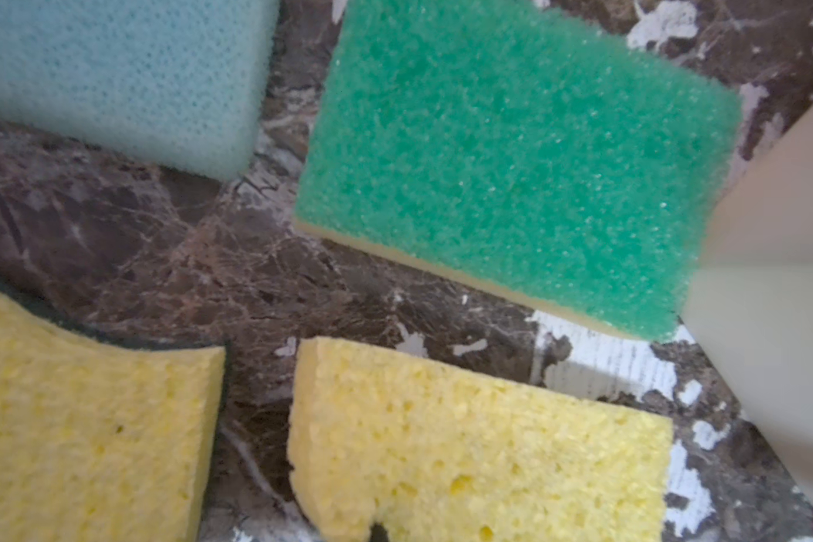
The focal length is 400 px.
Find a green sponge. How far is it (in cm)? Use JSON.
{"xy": [519, 161], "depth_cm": 10.7}
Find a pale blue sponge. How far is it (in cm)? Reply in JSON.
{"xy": [124, 61], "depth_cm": 8.5}
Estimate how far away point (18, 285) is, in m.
0.109
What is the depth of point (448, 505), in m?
0.096
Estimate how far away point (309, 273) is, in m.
0.119
